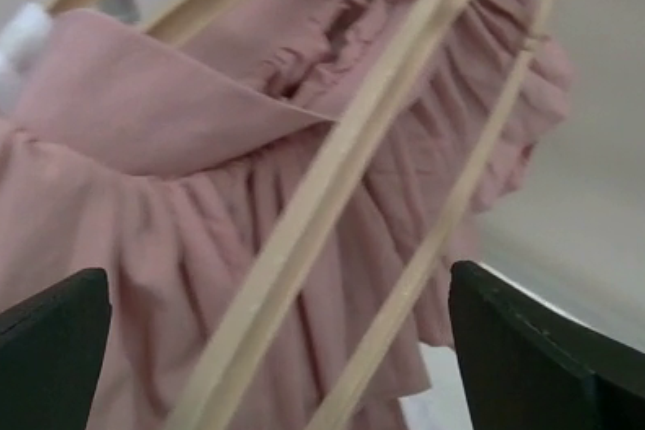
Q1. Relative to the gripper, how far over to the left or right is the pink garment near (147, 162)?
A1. Left by 42 mm.

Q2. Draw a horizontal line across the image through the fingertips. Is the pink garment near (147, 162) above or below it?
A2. Above.

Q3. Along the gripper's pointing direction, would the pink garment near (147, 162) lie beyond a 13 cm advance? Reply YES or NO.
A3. NO.

